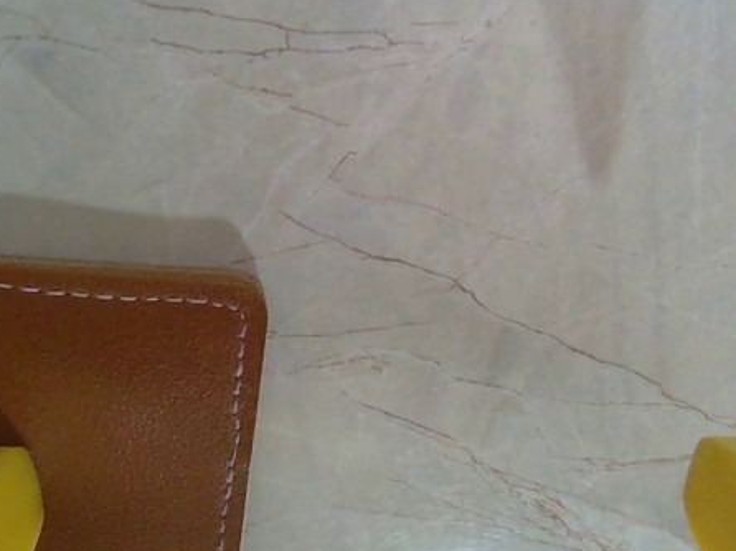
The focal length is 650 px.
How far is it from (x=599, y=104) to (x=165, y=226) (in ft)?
0.204

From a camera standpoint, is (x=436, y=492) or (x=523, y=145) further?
(x=436, y=492)

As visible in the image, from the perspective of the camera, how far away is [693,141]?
0.095 meters

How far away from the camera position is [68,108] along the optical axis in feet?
0.255

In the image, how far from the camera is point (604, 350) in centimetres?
10.7

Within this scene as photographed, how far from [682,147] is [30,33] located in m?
0.089

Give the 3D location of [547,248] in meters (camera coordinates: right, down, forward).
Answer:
(0.027, -0.004, 0.097)

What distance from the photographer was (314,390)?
10.0cm

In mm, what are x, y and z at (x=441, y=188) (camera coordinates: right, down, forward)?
(10, -12, 91)

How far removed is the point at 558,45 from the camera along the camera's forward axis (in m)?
0.085

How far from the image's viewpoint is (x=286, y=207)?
0.288ft

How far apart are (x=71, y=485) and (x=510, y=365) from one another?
0.225 ft

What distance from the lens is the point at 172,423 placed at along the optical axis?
93mm

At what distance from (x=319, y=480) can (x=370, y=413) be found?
0.015 metres

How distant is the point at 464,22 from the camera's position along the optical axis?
8.2cm

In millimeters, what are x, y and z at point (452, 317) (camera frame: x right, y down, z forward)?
(13, 6, 99)

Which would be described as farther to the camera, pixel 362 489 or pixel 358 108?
pixel 362 489

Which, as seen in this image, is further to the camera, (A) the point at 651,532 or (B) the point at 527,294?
(A) the point at 651,532

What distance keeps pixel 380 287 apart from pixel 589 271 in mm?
33

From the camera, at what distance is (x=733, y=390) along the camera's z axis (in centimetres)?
11.5
